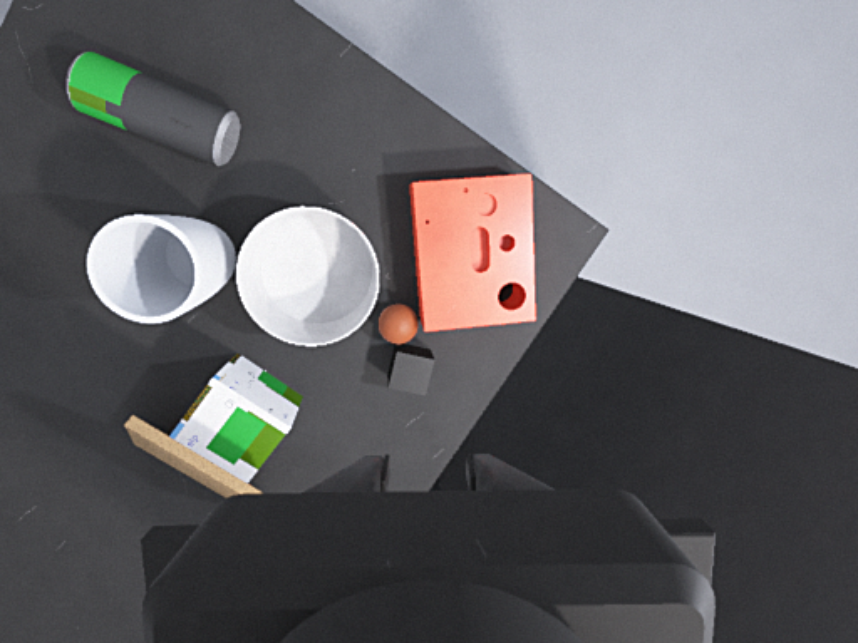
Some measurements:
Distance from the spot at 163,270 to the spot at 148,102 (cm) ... 15.7
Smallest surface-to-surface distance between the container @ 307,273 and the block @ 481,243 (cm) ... 4.1
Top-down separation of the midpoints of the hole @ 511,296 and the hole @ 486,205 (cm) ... 9.6
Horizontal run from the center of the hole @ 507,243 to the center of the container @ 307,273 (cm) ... 19.6
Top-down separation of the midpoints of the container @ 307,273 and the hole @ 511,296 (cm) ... 20.2
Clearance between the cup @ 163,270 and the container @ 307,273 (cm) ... 1.5
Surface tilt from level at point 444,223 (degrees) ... 0
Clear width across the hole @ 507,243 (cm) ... 1.7
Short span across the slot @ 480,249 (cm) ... 2.0
